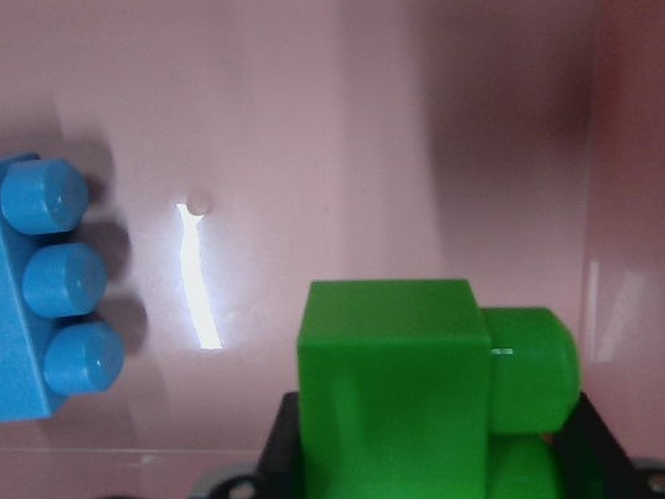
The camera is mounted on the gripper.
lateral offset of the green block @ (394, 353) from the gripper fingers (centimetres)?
Left 1.1 centimeters.
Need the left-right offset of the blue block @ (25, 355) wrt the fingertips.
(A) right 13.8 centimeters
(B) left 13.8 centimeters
B
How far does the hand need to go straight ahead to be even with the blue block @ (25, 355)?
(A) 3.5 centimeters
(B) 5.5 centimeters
B
